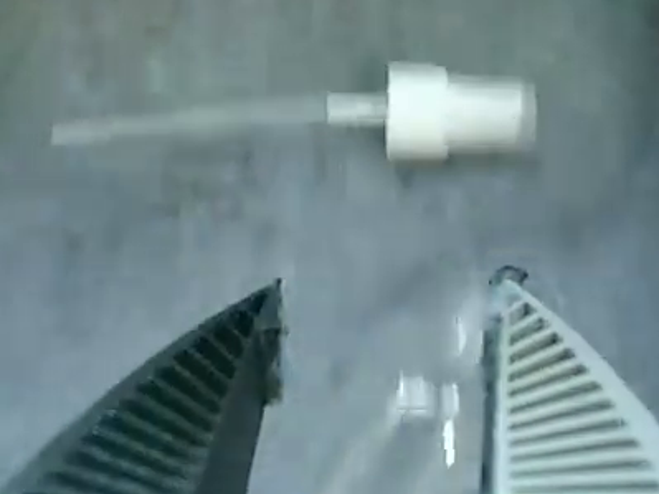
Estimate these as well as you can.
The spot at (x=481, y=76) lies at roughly 22.0 cm from the camera.
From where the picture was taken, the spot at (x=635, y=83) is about 21.4 cm away.
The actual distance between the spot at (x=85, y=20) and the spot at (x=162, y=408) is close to 17.7 cm.
